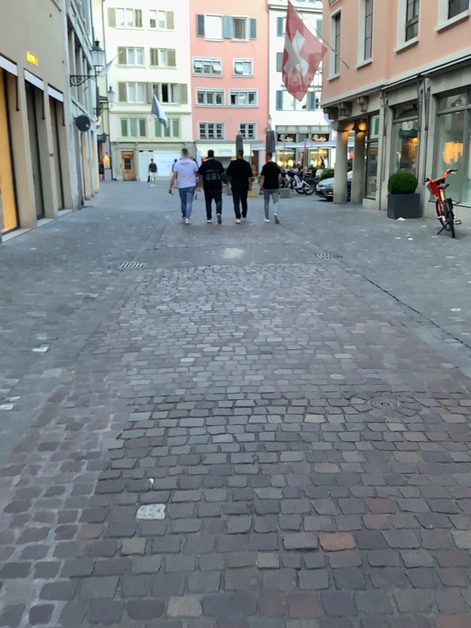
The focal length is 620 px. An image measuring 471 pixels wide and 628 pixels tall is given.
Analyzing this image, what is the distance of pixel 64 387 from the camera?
381 cm

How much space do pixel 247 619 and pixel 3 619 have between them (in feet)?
2.34

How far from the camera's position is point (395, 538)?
2177mm

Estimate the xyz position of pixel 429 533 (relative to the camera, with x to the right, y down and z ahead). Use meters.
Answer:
(0.69, 0.77, 2.21)

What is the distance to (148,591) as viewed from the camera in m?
1.93

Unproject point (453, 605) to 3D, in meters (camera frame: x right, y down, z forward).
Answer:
(0.64, 0.86, 1.84)

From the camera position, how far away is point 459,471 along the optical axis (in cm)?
264

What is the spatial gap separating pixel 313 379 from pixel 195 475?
140cm

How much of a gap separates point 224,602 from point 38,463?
51.3 inches

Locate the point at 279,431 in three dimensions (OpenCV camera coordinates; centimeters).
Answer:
(22, 58, 309)

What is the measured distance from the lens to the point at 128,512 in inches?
93.8

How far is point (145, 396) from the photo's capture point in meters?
3.62

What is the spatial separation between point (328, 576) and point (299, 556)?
13 cm

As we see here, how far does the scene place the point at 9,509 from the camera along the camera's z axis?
8.01 ft

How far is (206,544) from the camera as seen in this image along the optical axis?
84.9 inches

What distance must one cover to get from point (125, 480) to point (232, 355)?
1.83 meters

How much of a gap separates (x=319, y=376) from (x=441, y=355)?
38.5 inches

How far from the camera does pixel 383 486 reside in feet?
8.32
